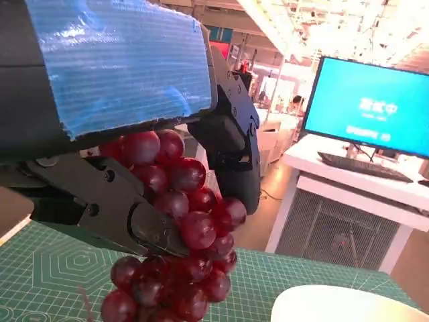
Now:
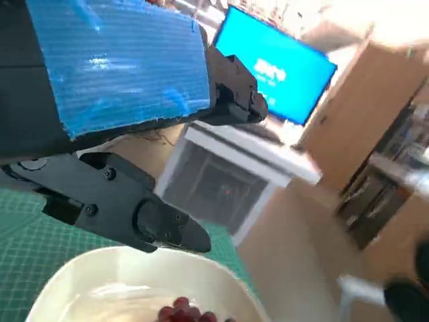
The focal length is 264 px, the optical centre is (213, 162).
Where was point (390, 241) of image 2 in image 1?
out of view
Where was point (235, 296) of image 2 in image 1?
out of view
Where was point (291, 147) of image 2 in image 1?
[419, 182]
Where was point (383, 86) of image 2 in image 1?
out of view
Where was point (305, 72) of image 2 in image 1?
[420, 100]
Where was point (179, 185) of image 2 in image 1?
[293, 237]
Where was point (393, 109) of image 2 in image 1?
out of view
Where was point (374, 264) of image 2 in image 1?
out of view
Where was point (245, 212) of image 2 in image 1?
[375, 265]
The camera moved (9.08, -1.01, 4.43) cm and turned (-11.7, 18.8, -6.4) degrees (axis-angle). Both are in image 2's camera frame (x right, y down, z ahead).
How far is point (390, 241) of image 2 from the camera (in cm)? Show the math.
In image 1: out of view, so can't triangulate
Estimated depth ≈ 197.0 cm
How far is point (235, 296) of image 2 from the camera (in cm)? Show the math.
In image 1: out of view, so can't triangulate
Estimated depth ≈ 31.3 cm
